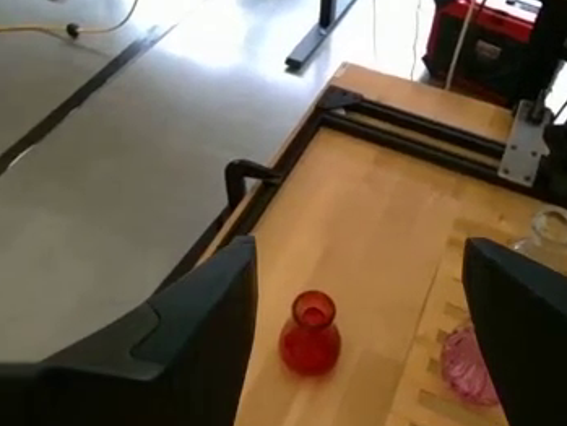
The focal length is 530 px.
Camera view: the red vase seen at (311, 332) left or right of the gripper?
The red vase seen at (311, 332)? left.
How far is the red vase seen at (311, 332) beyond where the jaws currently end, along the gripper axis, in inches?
Approximately 13.0 inches.
